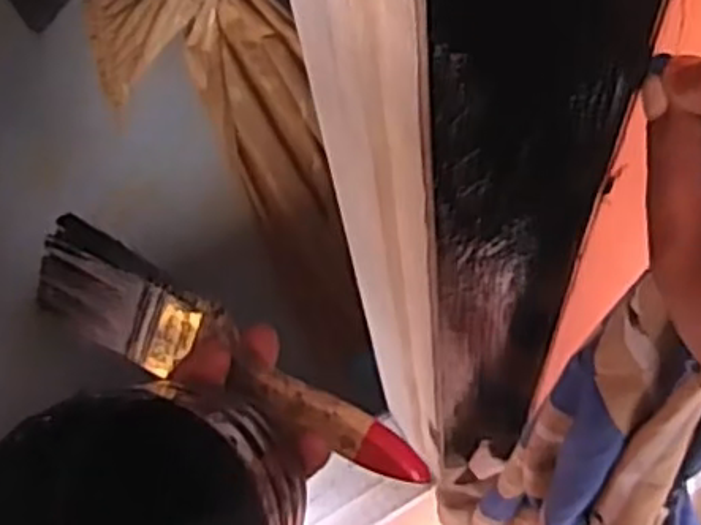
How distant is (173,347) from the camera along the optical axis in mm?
370

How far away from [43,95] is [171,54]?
0.289 meters

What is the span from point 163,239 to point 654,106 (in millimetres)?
1589

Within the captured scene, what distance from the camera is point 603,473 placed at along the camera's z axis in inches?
19.82

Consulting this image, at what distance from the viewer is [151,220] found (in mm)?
1819

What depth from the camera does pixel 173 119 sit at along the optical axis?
6.056 feet

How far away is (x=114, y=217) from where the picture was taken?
182.1 cm

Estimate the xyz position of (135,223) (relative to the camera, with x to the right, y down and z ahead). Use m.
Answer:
(-0.417, -0.075, 1.815)

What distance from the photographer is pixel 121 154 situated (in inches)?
73.06

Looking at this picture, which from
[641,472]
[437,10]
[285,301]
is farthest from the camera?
[285,301]

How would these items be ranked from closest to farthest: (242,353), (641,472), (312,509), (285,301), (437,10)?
(437,10), (242,353), (641,472), (312,509), (285,301)

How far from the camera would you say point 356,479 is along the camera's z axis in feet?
3.389

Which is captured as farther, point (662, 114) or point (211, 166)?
point (211, 166)

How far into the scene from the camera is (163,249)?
1803mm

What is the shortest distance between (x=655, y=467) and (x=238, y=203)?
139.1 centimetres

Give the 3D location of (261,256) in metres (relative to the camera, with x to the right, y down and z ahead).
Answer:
(-0.171, -0.011, 1.792)

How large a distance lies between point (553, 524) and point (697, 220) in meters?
0.352

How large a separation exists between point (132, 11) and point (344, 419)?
67.79 inches

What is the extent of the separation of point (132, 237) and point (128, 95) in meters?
0.293

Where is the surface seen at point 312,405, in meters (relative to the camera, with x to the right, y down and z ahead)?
(-0.015, 0.056, 0.361)

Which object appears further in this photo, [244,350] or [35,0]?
[35,0]

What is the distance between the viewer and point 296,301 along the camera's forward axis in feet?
5.919
